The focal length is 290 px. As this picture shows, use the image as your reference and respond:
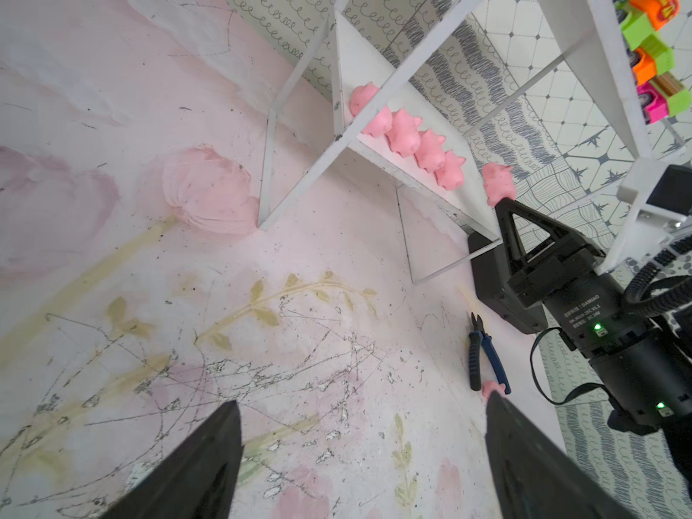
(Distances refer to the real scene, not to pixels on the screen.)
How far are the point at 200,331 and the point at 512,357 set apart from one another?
651 millimetres

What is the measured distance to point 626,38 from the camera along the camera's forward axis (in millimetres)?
198

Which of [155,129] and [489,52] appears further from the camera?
[489,52]

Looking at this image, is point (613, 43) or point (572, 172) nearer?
point (613, 43)

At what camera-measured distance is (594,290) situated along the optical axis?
0.741 ft

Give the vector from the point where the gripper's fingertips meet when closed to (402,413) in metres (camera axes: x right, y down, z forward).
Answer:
(0.067, 0.137, 0.279)

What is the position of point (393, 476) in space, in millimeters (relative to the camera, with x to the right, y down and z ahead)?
(55, 230, 332)

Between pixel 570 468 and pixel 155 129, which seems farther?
pixel 155 129

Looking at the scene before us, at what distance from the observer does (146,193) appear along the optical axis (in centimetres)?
28.5

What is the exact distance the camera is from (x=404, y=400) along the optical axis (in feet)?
1.270

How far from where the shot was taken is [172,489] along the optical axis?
0.223 ft

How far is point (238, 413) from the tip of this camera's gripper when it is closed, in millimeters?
41

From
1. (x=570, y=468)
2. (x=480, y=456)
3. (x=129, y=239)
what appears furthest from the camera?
(x=480, y=456)

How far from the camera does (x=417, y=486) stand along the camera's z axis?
1.139ft

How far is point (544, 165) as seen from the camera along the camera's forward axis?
0.624m

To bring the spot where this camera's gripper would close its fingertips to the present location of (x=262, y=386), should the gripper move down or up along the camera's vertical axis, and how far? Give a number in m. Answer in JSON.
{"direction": "down", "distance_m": 0.063}

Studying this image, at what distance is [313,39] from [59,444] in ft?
1.411

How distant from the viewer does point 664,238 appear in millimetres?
210

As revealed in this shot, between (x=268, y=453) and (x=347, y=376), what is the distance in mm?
112

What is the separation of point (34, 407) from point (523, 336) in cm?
85.7

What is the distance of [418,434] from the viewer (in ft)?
1.246

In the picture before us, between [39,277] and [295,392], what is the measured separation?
214 mm

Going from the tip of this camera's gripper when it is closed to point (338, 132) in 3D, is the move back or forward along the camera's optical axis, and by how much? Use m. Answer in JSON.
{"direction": "forward", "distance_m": 0.148}

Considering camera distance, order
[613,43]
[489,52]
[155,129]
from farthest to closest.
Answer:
[489,52] > [155,129] > [613,43]

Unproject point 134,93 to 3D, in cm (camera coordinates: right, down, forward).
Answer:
(-22.0, -16.4, 31.7)

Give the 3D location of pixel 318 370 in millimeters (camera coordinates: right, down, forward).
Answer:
(-29, 114, 325)

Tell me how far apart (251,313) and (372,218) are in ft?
0.900
